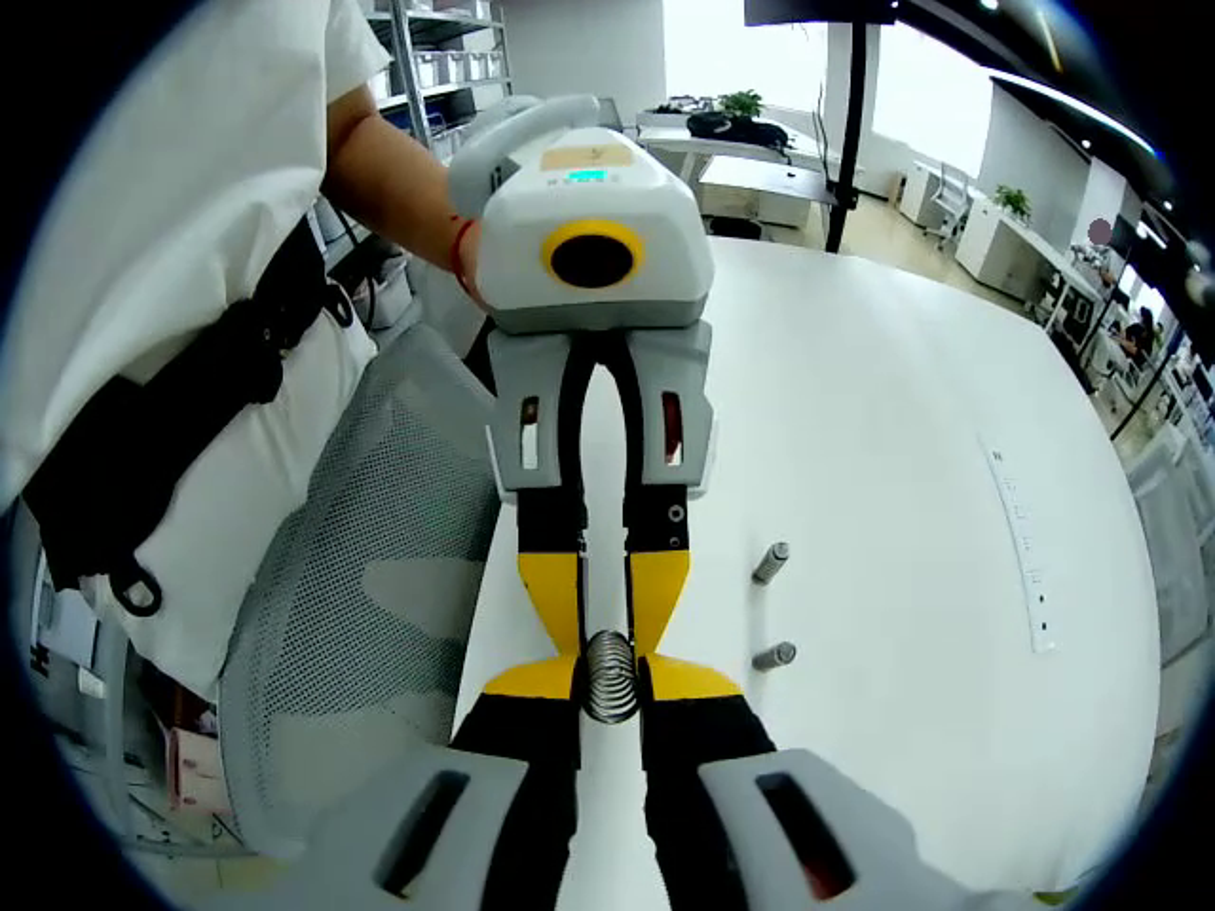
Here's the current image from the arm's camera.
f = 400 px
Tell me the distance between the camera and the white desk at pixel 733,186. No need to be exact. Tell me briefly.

Somewhere near 64 cm.

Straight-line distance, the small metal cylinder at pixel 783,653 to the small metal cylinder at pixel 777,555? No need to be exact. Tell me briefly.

That's roughly 7 cm.

